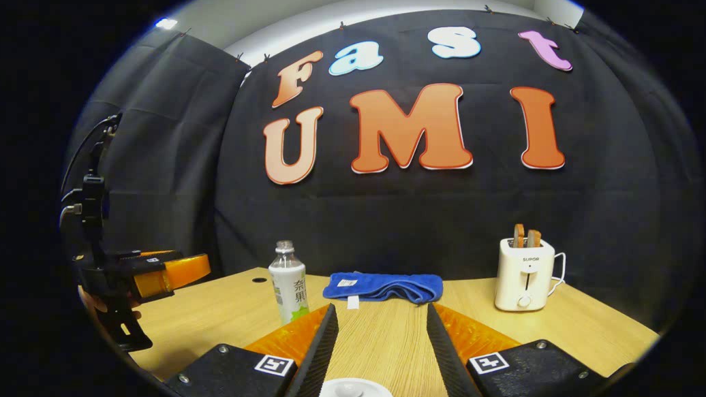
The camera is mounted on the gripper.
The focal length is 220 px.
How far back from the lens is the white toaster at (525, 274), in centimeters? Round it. 28
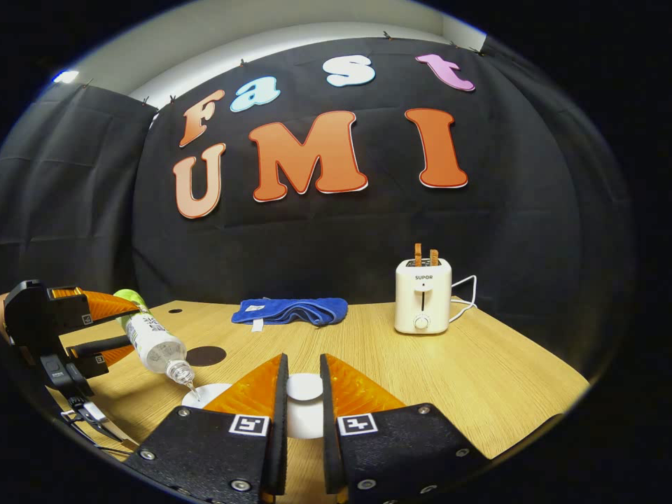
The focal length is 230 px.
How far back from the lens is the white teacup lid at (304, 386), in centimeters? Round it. 11
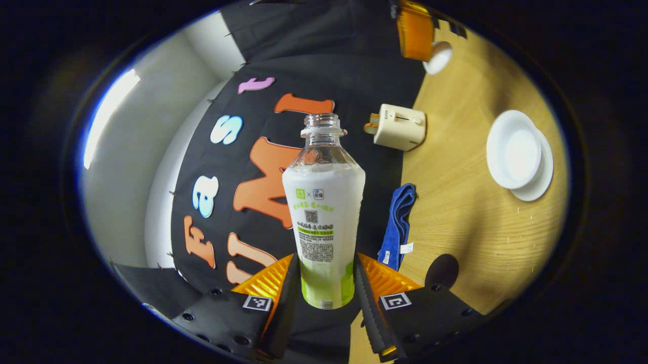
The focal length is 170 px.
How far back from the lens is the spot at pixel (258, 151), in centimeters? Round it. 64
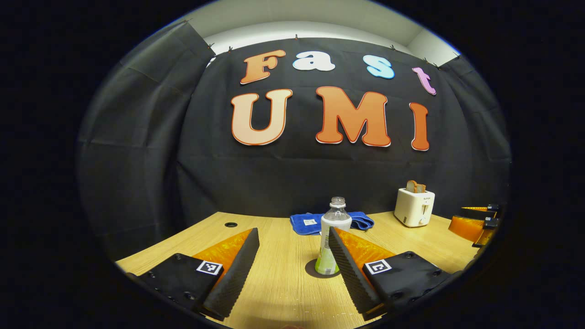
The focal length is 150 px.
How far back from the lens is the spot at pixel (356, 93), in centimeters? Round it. 56
